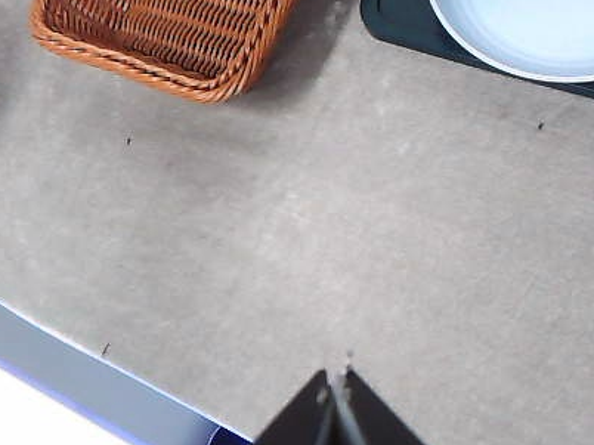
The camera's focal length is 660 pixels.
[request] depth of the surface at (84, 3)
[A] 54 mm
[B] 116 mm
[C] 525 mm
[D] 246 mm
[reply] C
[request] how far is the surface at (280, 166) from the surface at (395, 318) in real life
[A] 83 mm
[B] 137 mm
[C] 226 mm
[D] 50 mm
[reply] B
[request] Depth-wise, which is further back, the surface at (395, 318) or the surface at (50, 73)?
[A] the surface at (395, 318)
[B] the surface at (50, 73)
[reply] B
